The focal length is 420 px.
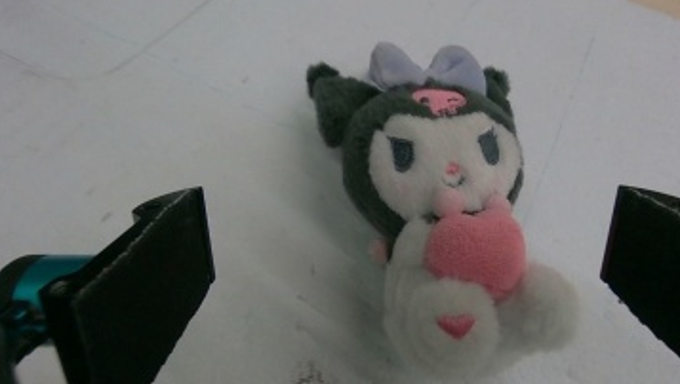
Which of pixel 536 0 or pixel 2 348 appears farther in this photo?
pixel 536 0

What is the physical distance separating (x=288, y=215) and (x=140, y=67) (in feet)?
0.37

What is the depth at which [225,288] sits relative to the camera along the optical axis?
15.6 centimetres

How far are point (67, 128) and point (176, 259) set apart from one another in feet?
0.48

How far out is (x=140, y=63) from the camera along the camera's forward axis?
20.8cm

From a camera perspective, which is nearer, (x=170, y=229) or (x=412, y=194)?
(x=170, y=229)

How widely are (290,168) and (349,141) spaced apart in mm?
47

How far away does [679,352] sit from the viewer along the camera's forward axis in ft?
0.24

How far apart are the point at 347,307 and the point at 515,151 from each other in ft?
0.27

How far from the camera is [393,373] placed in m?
0.14

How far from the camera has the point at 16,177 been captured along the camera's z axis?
0.576ft

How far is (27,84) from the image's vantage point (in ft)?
0.66

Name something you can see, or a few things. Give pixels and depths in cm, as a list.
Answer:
- small plush toy [440, 210]: 12.0 cm

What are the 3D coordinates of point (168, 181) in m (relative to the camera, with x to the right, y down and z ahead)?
(-0.071, -0.004, 0.177)

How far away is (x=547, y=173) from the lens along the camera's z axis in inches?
7.27

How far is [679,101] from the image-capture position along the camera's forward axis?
0.21 metres

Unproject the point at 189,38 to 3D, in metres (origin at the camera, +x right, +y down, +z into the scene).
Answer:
(-0.078, -0.080, 0.218)

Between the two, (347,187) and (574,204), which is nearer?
(347,187)
